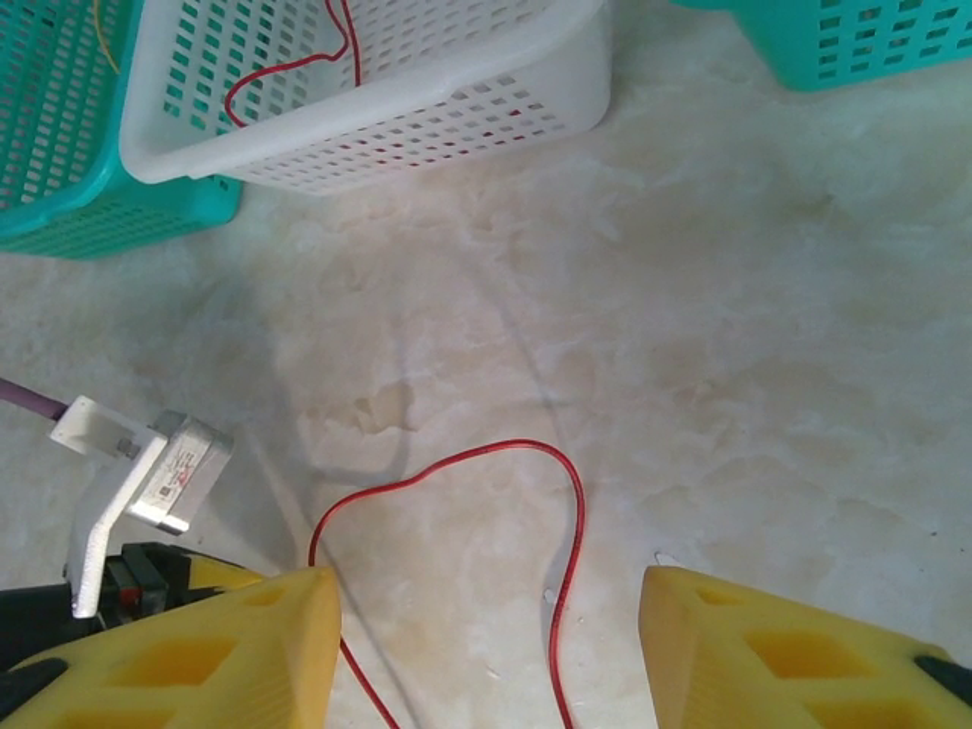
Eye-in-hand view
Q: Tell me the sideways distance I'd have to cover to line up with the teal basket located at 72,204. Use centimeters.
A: left 21.9 centimeters
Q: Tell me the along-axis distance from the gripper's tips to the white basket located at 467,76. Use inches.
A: 6.1 inches
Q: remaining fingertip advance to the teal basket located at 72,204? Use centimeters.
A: 25.3 centimeters
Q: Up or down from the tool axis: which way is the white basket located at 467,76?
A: up
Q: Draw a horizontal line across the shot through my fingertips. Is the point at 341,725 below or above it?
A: below
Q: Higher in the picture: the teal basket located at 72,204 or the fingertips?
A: the teal basket located at 72,204
